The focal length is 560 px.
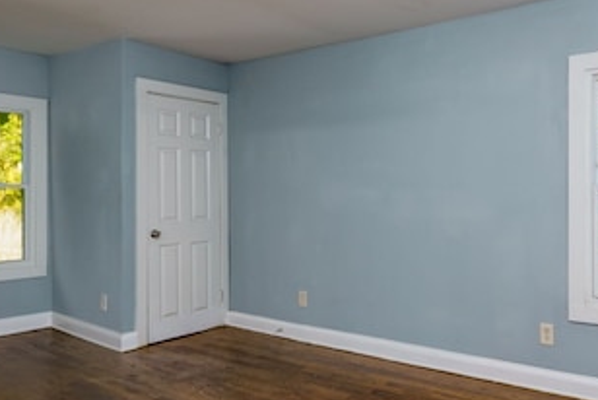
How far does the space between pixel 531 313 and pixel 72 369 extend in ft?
10.4

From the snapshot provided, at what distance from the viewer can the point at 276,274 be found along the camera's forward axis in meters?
5.00

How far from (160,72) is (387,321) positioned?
2.79m

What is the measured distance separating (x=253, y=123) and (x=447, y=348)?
2.66 metres

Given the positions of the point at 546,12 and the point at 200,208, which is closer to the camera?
the point at 546,12

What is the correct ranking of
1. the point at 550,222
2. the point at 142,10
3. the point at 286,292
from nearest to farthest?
the point at 550,222 < the point at 142,10 < the point at 286,292

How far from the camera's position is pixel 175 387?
3.73 metres

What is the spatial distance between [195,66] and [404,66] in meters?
2.02

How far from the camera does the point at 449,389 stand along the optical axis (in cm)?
344

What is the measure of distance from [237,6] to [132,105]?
1.43 m

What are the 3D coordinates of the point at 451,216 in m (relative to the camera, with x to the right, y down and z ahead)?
(1.08, 0.12, 3.80)

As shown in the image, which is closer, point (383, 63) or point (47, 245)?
point (383, 63)

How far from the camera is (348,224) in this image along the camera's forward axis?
14.6ft

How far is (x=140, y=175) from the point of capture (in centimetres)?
478

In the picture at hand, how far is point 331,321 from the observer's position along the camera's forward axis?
454 cm

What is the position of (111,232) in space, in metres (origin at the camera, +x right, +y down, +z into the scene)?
(-1.49, 0.26, 4.82)

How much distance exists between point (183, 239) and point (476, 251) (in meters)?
2.63

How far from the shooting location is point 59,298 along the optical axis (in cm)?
540

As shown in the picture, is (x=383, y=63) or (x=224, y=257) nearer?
(x=383, y=63)

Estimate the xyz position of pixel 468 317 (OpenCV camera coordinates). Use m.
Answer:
(1.17, 0.80, 3.68)

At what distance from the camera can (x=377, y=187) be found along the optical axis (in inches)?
168

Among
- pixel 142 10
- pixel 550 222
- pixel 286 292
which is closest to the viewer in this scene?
pixel 550 222

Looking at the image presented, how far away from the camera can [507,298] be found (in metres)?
3.48
